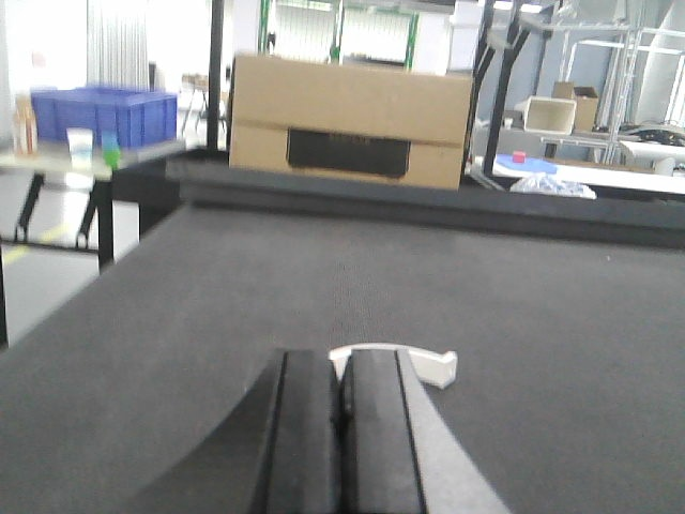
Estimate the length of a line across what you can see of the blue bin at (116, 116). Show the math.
Real span ≈ 45.6 cm
Opposite edges: (34, 110), (176, 122)
Apparent span = sqrt((176 - 34)^2 + (122 - 110)^2) = 143 px
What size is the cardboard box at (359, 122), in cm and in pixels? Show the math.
Real span ≈ 46.5 cm
Opposite edges: (232, 110), (463, 133)
Apparent span = sqrt((463 - 232)^2 + (133 - 110)^2) = 232 px
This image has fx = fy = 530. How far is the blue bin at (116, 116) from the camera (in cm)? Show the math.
Depth = focal length * real span / apparent span = 530 * 45.6 / 143 = 169.0 cm
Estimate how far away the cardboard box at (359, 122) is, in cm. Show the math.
Depth = focal length * real span / apparent span = 530 * 46.5 / 232 = 106.2 cm
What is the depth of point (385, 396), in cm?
9.6
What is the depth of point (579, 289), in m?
0.79
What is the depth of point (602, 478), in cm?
39.2
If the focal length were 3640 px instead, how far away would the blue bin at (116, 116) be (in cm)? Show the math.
Depth = focal length * real span / apparent span = 3640 * 45.6 / 143 = 1160.7 cm
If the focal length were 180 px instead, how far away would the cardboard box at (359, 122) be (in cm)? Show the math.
Depth = focal length * real span / apparent span = 180 * 46.5 / 232 = 36.1 cm
